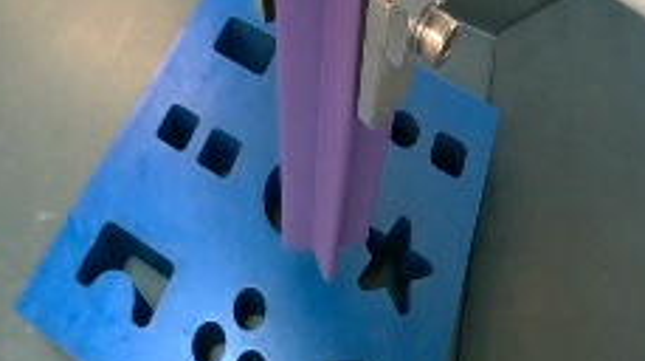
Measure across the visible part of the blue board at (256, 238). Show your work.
True size ≈ 22.9 cm
Opposite edges: (103, 160), (452, 339)
Size in the image = sqrt((452 - 103)^2 + (339 - 160)^2) = 392 px
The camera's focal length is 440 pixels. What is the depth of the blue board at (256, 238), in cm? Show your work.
Depth = focal length * true size / size in the image = 440 * 22.9 / 392 = 25.7 cm
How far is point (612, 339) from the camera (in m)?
0.228
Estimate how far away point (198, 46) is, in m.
0.321
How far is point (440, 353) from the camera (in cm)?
24.6
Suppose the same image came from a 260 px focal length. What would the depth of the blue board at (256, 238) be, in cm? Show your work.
Depth = focal length * true size / size in the image = 260 * 22.9 / 392 = 15.2 cm
